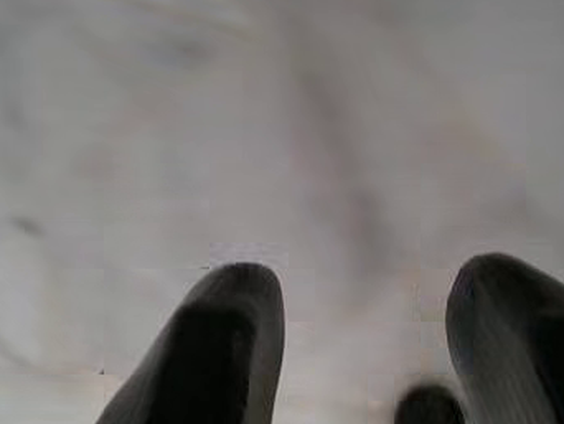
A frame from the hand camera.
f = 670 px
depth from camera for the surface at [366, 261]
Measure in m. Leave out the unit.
0.715

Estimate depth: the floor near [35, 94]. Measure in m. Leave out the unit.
0.824

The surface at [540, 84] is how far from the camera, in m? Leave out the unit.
0.763

